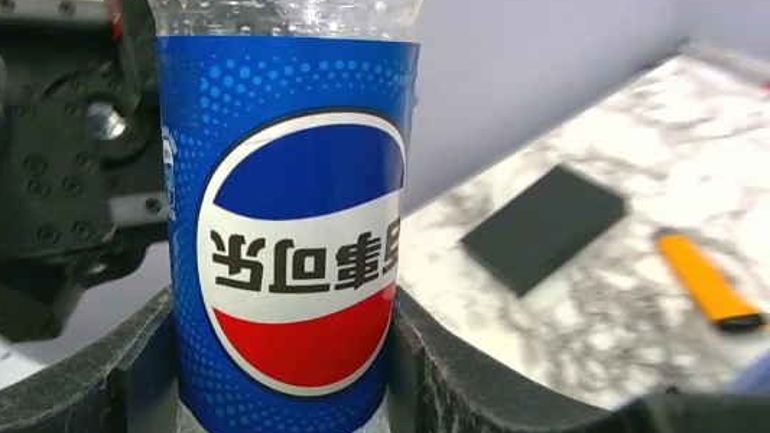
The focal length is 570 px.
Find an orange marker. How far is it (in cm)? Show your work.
Pixel: (704, 280)
Opposite edges: (692, 299), (722, 272)
Apparent span = √((722 − 692)² + (299 − 272)²) = 40 px
Physical span ≈ 3.7 cm
Depth = focal length × physical span / apparent span = 570 × 3.7 / 40 = 52.7 cm
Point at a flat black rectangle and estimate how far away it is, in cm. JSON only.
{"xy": [543, 225], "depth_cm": 63.3}
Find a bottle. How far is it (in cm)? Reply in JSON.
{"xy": [285, 237], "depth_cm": 9.5}
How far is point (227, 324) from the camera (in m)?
0.102
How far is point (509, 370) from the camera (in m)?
0.089
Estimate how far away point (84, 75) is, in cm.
20.1
